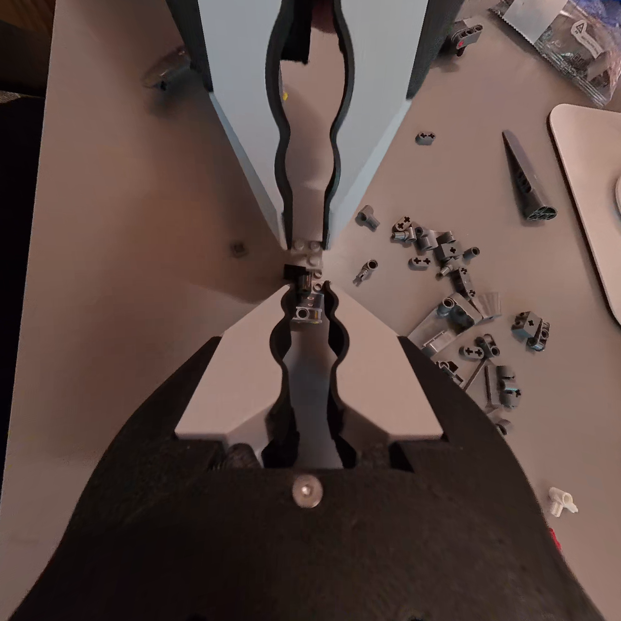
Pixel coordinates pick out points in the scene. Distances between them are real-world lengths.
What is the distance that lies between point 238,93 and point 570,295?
0.863 ft

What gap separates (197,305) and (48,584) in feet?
0.373

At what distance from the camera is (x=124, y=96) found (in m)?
0.160

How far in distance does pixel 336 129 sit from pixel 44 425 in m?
0.175

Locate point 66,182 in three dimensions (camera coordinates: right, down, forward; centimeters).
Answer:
(-13.3, -7.0, 14.2)

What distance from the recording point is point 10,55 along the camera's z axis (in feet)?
0.974

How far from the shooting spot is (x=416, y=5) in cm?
7.3

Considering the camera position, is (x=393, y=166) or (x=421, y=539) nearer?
(x=421, y=539)

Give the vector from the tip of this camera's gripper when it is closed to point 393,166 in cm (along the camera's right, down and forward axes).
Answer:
(6.1, -9.2, 4.2)

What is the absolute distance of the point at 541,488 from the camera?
16.3cm

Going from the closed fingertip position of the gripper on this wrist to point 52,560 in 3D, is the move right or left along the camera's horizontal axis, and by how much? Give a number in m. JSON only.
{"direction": "left", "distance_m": 0.044}

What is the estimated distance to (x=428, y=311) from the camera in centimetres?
17.4

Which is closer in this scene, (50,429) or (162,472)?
(162,472)

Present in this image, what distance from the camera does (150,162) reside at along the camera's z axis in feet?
0.507

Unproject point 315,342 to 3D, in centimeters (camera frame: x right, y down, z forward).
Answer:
(0.3, 1.9, 15.3)

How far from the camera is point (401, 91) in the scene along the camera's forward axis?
0.278ft

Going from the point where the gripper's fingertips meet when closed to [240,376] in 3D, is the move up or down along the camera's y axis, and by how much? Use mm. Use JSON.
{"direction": "down", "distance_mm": 35}

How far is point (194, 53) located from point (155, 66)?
0.367 ft

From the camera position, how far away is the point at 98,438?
12.1 centimetres

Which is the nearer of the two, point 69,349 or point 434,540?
point 434,540

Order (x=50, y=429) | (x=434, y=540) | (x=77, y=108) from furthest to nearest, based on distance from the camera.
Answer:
(x=77, y=108) > (x=50, y=429) > (x=434, y=540)

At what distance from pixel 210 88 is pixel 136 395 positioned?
0.437ft

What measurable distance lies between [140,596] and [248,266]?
13.5 centimetres

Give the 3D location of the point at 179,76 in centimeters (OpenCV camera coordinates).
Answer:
(-8.6, -15.3, 17.1)

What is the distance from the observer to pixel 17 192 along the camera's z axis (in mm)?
201

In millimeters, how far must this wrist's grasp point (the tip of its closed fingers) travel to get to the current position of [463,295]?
107

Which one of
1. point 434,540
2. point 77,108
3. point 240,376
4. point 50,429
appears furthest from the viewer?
point 77,108
